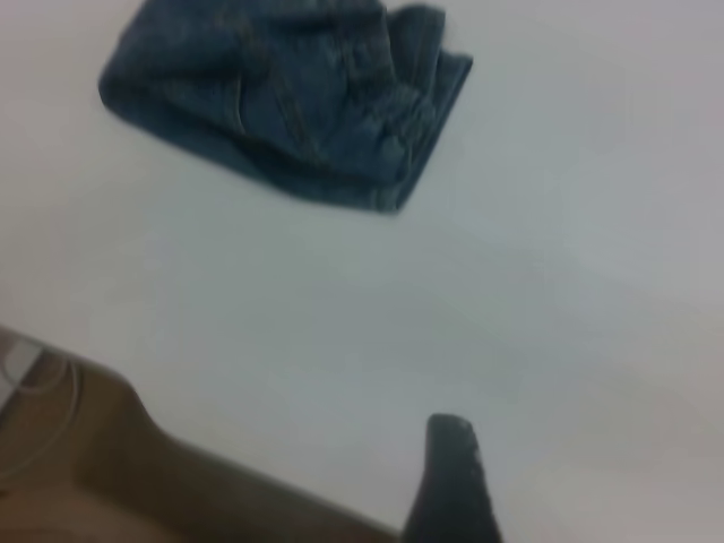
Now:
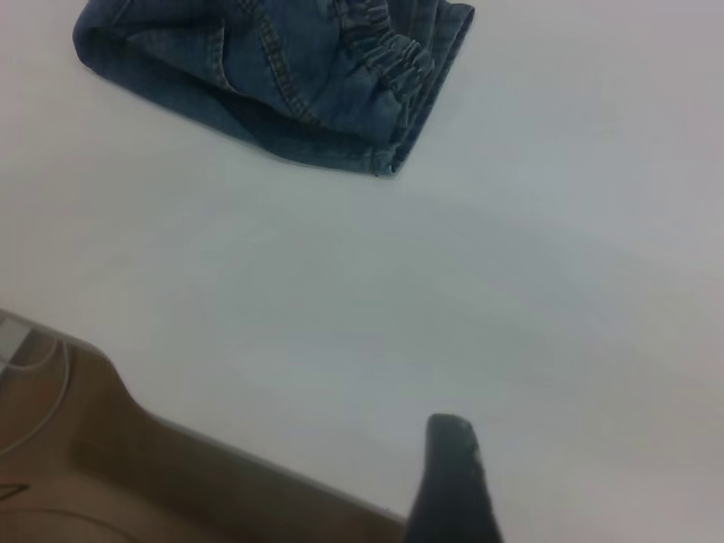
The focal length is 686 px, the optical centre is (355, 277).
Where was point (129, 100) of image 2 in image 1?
[150, 143]
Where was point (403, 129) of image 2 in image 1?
[406, 170]
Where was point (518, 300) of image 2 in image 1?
[514, 332]
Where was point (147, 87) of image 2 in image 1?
[167, 131]
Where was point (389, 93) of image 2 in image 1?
[394, 138]
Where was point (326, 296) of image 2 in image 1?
[335, 328]
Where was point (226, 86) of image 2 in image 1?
[242, 132]
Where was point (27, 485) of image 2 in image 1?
[35, 506]
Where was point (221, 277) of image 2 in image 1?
[237, 310]
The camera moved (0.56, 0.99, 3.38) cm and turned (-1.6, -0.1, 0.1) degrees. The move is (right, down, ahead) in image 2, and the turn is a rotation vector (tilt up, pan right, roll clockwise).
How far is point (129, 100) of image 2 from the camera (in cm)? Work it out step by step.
Same point in image 1: (150, 143)
Lens distortion: small
With the camera's turn undone = (150, 143) rotated by (1.6, 0.1, -0.1) degrees = (150, 123)
Shift in y = 123 - 100 = 23 px
Pixels from centre = 123 - 277 = -154 px
Depth = (focal length * move down - pixels from centre * move ahead) / shift = (686 * 0.99 - (-154) * 3.38) / 23 = (679.14 - (-520.52)) / 23 = 1199.66 / 23 = 52.2 cm
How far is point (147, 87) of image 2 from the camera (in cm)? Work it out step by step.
Same point in image 1: (167, 131)
Lens distortion: small
With the camera's turn undone = (167, 131) rotated by (1.6, 0.1, -0.1) degrees = (167, 111)
Shift in y = 111 - 87 = 24 px
Pixels from centre = 111 - 277 = -166 px
Depth = (focal length * move down - pixels from centre * move ahead) / shift = (686 * 0.99 - (-166) * 3.38) / 24 = (679.14 - (-561.08)) / 24 = 1240.22 / 24 = 51.7 cm
